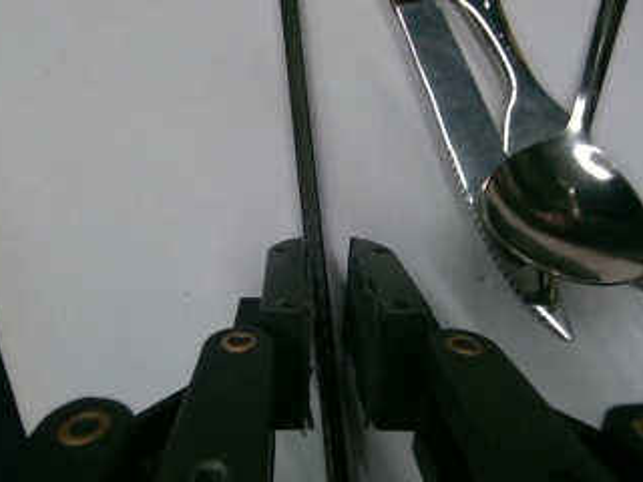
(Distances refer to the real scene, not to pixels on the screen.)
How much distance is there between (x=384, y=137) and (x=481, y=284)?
4.8 cm

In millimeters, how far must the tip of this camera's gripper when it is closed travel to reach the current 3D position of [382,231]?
20

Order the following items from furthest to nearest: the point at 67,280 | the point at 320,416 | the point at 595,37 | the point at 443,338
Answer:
the point at 595,37 → the point at 67,280 → the point at 320,416 → the point at 443,338

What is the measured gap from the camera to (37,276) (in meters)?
0.116

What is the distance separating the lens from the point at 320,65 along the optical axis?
0.135 meters

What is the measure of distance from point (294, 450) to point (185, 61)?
4.68 inches

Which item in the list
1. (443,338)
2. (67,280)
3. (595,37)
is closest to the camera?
(443,338)

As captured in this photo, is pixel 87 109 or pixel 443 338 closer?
pixel 443 338

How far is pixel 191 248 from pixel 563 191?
3.62 inches

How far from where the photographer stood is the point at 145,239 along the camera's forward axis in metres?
0.119

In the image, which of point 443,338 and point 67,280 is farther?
point 67,280

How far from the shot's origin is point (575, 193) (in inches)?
4.02

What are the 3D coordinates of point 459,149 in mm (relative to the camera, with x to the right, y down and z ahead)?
(37, -25, 123)

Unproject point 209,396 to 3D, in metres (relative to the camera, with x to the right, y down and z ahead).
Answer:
(-0.015, 0.020, 0.056)

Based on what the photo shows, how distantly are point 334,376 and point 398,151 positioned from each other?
0.067 meters

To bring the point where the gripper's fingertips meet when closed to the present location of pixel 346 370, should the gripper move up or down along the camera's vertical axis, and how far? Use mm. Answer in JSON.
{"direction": "down", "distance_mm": 20}

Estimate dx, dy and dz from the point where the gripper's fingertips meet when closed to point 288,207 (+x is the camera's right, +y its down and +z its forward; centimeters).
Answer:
(-0.8, -1.6, 0.8)

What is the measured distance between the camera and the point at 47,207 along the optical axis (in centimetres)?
12.2

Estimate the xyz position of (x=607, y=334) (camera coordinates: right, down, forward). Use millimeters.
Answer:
(68, 22, 110)

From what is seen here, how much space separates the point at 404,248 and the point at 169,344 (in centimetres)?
6.6

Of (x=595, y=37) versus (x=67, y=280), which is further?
(x=595, y=37)

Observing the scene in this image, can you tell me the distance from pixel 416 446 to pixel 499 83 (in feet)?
0.348

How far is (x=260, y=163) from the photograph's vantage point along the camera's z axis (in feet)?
0.411

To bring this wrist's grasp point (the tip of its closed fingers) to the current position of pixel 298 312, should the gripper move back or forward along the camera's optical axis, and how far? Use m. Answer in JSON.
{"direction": "back", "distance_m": 0.041}

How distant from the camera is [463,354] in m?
0.067

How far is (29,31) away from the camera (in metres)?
0.144

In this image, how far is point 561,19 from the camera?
13.8 cm
